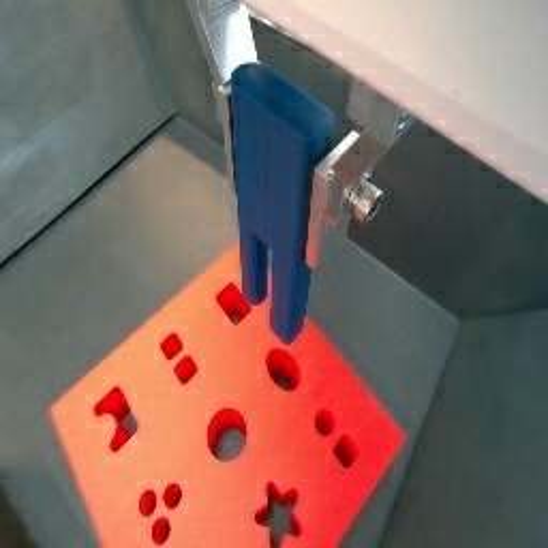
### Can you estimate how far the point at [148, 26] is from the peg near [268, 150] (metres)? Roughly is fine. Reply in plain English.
The vector from the peg near [268, 150] to the point at [148, 26] has a length of 0.51 metres.

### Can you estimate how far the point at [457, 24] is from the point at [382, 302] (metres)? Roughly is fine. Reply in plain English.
The vector from the point at [382, 302] to the point at [457, 24] has a length of 0.37 metres.

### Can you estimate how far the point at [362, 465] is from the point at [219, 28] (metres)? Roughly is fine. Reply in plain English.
The vector from the point at [219, 28] to the point at [362, 465] has a length of 0.27 metres.

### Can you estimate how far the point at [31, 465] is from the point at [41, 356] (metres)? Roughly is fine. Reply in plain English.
The vector from the point at [41, 356] to the point at [31, 465] has a length of 0.09 metres.

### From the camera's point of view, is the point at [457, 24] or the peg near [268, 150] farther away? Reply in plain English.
In this photo, of the peg near [268, 150] and the point at [457, 24], the more distant one is the peg near [268, 150].

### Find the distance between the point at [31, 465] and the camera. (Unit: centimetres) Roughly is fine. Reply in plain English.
The point at [31, 465] sits 33 centimetres from the camera.

